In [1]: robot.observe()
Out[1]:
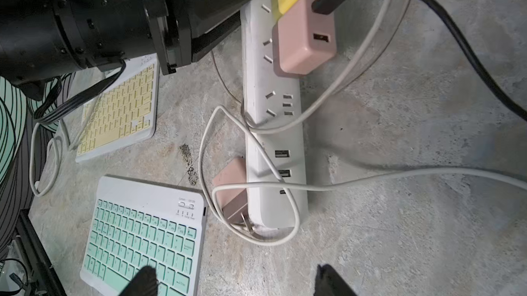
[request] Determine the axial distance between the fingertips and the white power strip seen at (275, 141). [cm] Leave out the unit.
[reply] 11.3
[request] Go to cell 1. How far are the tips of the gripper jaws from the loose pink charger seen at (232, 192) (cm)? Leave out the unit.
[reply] 13.7
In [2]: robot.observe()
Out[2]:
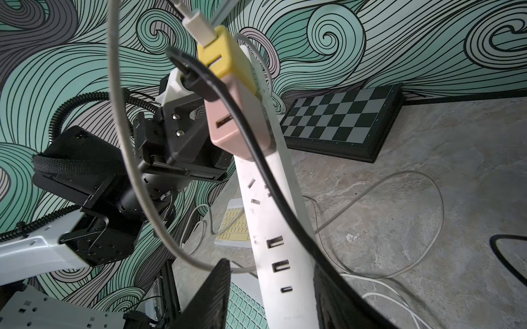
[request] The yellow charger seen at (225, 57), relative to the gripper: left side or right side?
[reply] left
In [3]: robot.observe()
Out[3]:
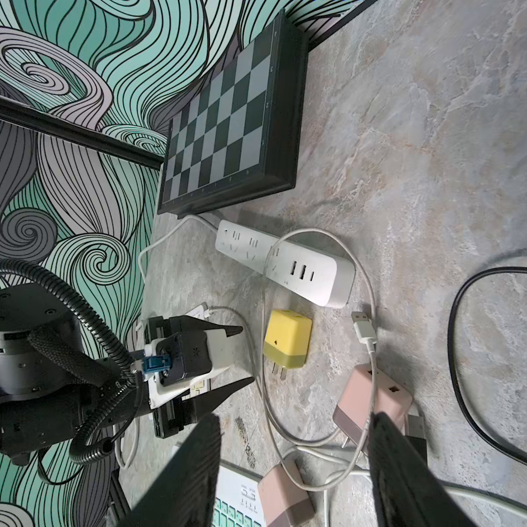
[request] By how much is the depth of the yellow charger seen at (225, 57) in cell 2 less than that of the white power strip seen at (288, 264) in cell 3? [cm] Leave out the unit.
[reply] 17.0
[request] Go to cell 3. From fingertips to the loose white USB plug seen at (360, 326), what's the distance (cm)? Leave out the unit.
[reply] 14.6
